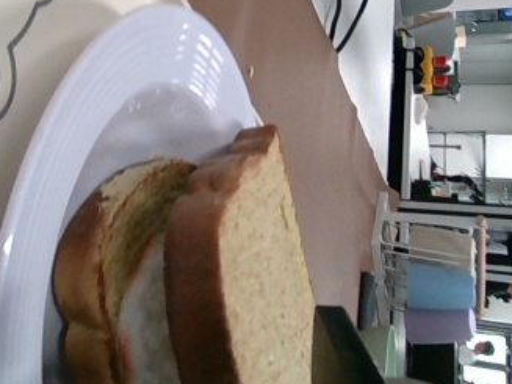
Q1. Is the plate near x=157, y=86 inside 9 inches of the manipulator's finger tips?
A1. yes

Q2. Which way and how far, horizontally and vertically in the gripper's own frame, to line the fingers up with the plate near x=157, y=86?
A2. 0.2 inches to the right, then 2.5 inches up

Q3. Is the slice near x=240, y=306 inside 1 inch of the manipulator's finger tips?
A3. no

